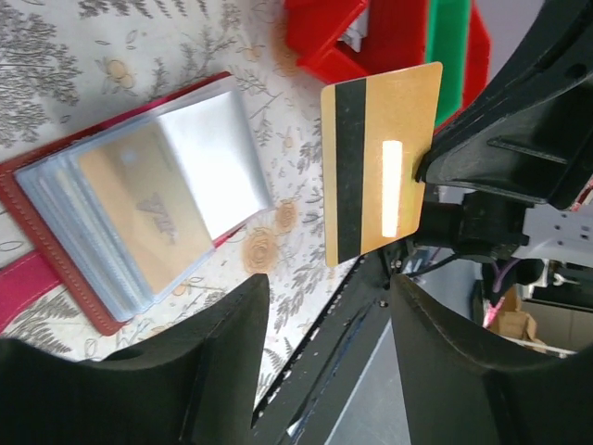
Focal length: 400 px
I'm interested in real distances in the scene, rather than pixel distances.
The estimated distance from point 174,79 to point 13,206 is 4.6 inches.
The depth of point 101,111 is 8.9 inches.
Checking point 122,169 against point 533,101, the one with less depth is point 533,101.
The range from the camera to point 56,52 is 8.2 inches.
